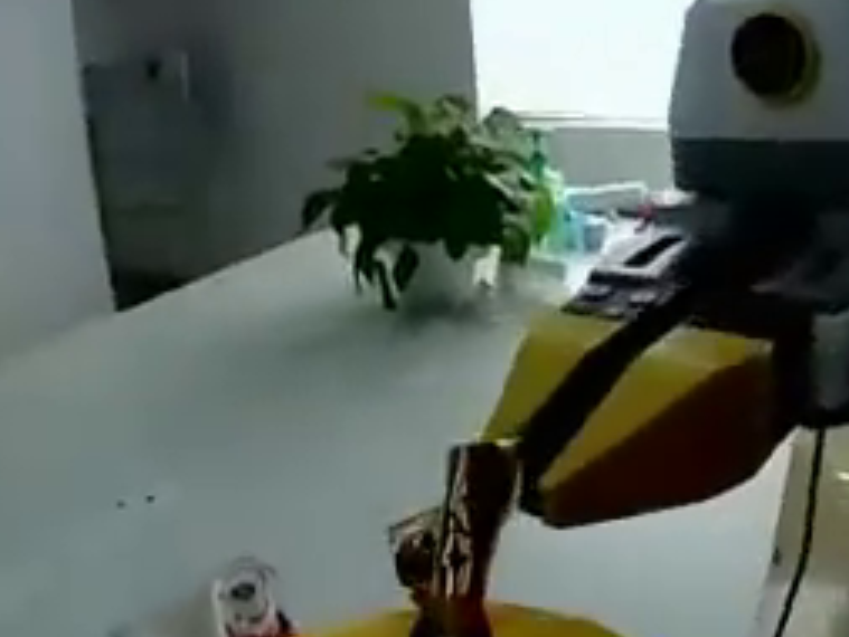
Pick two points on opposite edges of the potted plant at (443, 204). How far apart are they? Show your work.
Real size: about 30.3 cm
Edges: (372, 151), (519, 262)
Apparent size = sqrt((519 - 372)^2 + (262 - 151)^2) = 184 px
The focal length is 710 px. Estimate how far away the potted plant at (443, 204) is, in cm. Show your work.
Distance = focal length * real size / apparent size = 710 * 30.3 / 184 = 116.9 cm
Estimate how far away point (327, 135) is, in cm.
303.0
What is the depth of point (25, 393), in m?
0.96
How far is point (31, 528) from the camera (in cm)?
63.7
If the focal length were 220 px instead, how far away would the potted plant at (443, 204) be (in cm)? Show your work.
Distance = focal length * real size / apparent size = 220 * 30.3 / 184 = 36.2 cm
